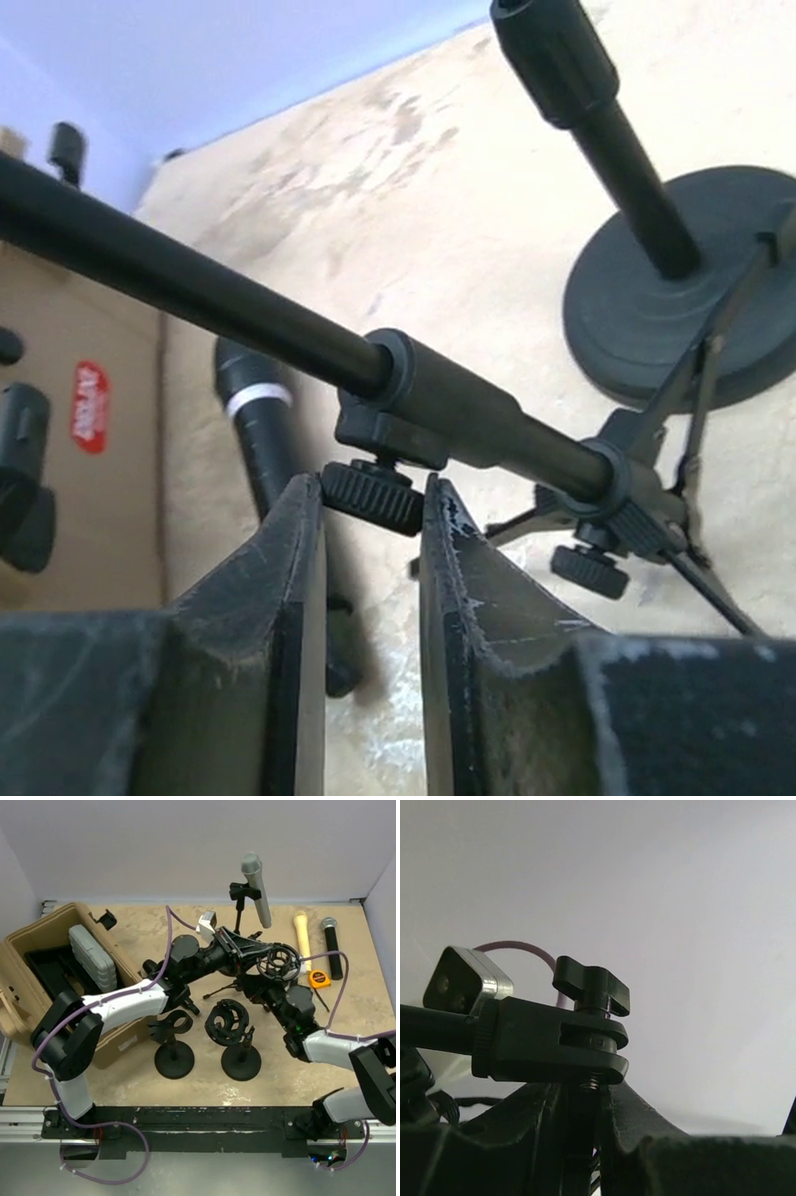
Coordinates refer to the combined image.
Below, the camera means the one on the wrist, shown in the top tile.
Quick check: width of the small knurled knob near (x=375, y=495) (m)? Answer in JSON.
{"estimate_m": 0.01}
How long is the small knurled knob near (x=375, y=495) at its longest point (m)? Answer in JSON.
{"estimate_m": 0.02}
